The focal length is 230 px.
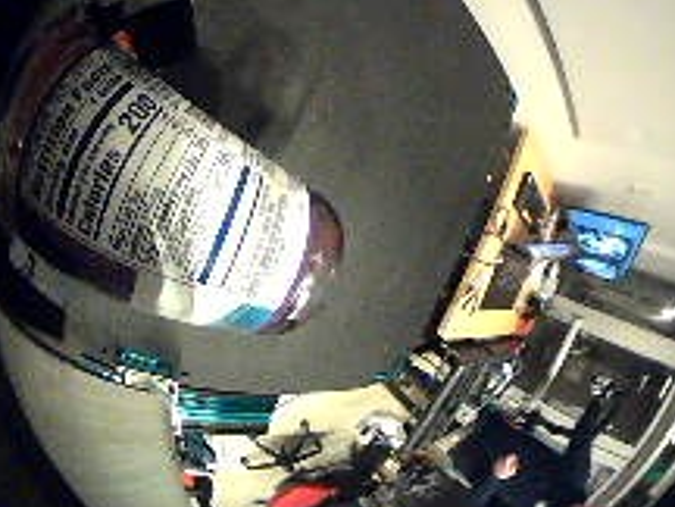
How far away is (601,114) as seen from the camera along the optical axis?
0.985 ft

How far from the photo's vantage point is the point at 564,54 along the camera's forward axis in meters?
0.246

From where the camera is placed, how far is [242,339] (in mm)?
358

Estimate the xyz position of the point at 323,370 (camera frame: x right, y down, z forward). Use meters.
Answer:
(-0.035, 0.224, 0.444)

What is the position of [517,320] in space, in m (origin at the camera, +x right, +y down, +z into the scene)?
(0.889, 0.390, 0.978)

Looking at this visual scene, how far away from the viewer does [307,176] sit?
1.062 ft

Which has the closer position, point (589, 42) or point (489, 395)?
point (589, 42)

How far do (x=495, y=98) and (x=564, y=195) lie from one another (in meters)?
0.868

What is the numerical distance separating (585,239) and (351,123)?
52.28 inches

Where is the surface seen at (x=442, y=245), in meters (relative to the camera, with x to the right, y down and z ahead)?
(0.227, -0.013, 0.483)

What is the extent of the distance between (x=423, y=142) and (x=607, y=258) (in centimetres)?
138.7

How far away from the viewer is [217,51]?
0.722 feet

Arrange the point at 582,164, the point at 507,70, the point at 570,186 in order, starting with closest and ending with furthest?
the point at 507,70 → the point at 582,164 → the point at 570,186

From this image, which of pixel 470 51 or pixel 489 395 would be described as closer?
pixel 470 51

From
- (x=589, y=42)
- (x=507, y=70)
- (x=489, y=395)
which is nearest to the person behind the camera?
(x=589, y=42)

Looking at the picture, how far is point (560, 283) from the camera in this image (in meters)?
1.968

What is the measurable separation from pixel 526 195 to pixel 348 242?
65.8cm

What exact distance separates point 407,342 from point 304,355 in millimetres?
252

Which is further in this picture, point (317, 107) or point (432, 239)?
point (432, 239)

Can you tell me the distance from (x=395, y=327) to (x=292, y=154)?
0.394 meters

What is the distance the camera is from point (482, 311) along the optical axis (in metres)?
0.723

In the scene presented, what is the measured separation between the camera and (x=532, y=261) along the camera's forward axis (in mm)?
849

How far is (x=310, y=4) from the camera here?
0.750 ft
